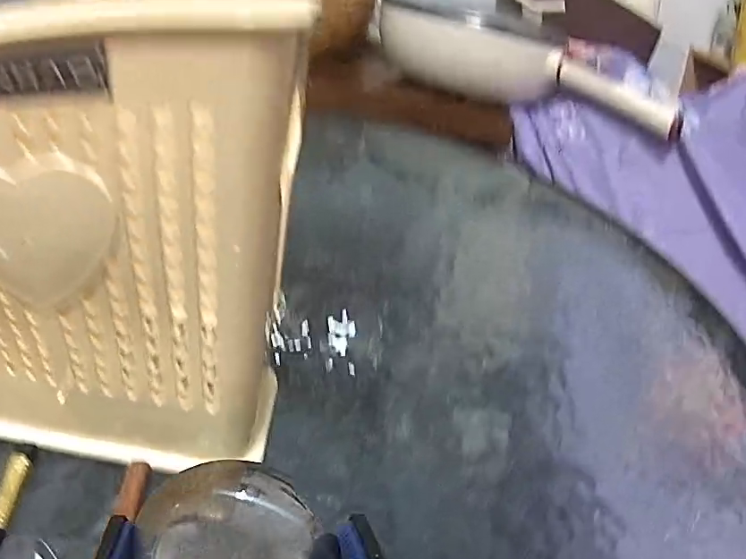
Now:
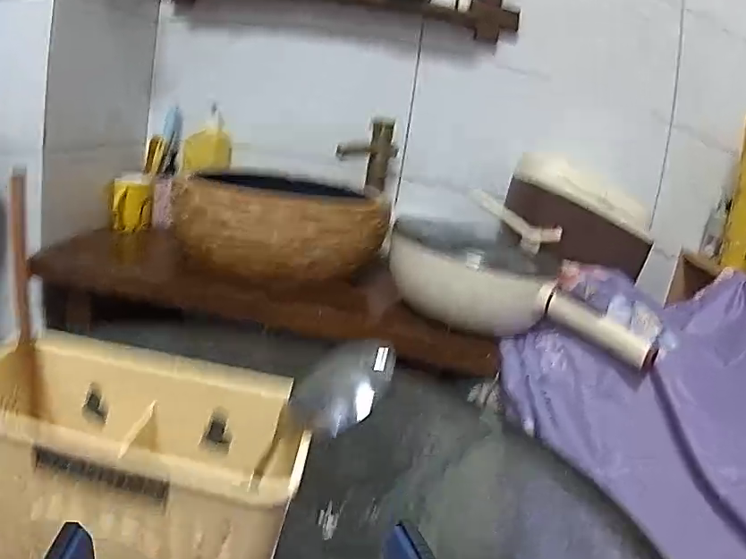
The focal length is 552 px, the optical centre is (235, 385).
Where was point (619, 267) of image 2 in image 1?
[629, 49]
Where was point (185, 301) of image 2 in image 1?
hidden
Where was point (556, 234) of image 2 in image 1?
[560, 5]
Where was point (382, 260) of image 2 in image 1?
[372, 39]
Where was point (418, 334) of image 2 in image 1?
[420, 101]
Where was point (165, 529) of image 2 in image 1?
[119, 140]
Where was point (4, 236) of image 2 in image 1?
out of view
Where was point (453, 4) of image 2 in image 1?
out of view
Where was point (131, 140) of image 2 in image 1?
out of view
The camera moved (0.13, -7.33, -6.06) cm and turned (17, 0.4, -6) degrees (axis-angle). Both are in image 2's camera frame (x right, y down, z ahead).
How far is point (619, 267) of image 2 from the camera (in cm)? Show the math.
Same point in image 1: (629, 49)
Lens distortion: too large to triangulate
Estimated depth ≈ 79.7 cm
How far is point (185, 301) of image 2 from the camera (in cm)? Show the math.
Same point in image 1: hidden, so can't triangulate
Estimated depth ≈ 83.1 cm
